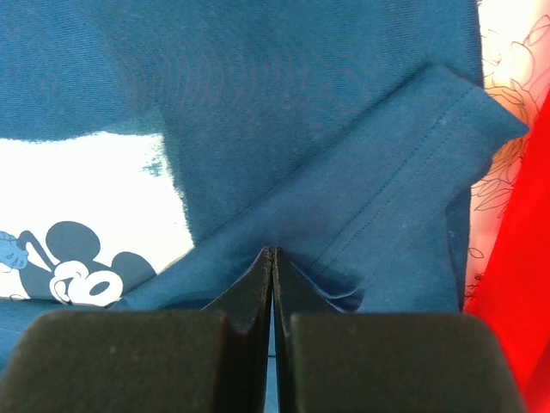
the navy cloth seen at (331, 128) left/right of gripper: right
